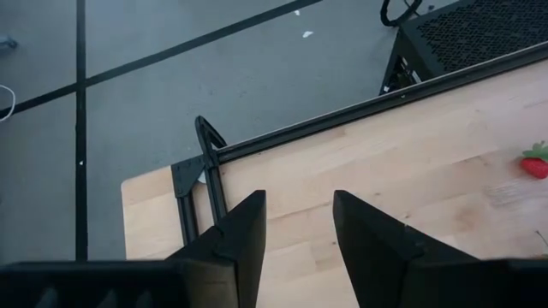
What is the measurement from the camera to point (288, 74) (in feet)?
5.04

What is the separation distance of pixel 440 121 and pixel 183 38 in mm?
1750

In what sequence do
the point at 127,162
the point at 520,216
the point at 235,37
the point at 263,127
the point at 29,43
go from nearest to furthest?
the point at 520,216 < the point at 263,127 < the point at 127,162 < the point at 235,37 < the point at 29,43

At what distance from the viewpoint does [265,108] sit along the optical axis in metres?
1.50

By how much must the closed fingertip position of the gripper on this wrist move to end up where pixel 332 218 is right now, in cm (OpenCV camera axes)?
(7.6, 7.6, 31.2)

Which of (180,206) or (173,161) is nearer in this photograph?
(180,206)

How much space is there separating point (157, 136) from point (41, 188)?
796mm

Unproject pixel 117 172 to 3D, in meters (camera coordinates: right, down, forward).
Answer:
(-0.903, 0.092, 1.569)

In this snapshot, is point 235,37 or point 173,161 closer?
point 173,161

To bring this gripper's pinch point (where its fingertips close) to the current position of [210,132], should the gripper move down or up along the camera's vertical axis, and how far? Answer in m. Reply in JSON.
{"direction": "up", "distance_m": 0.062}

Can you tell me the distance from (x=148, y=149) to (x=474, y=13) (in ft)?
5.13

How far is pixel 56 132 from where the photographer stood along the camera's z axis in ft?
5.78

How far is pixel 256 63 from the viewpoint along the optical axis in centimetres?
160.3

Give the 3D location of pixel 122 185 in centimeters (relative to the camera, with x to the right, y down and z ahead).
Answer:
(-28.1, 5.3, 50.4)

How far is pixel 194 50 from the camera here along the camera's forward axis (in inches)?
68.11

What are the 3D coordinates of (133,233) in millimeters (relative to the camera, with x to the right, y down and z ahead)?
(-246, 132, 472)

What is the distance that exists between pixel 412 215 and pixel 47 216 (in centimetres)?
193.1

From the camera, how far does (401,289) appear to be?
0.06 metres

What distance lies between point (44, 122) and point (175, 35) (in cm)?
103.7

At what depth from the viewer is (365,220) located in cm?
7.8

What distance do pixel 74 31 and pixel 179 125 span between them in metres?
1.30

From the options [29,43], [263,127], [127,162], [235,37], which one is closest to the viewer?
[263,127]

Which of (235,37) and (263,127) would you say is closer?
(263,127)

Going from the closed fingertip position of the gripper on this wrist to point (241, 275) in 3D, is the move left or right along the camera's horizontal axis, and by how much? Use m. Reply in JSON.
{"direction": "left", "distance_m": 0.018}

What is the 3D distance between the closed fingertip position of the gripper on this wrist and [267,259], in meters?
0.34

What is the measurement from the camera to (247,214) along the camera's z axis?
0.08m

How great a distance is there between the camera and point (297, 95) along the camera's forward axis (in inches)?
58.52
